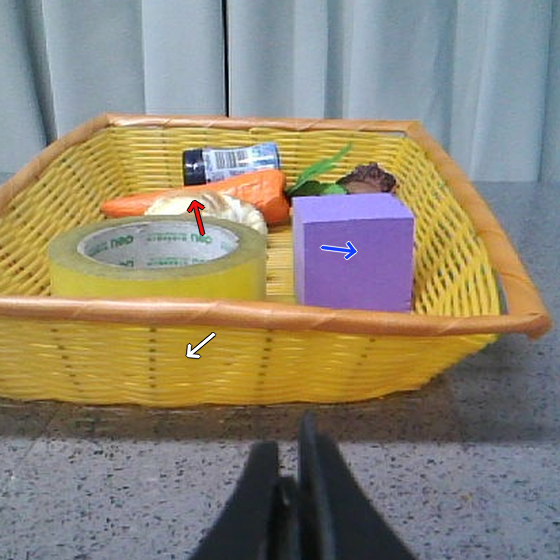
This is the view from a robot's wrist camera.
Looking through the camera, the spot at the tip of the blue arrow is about 36.4 cm away.
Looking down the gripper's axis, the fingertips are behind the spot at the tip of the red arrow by 34.6 cm.
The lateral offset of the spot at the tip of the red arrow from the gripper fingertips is 6.3 cm to the left.
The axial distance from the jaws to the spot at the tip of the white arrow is 16.4 cm.
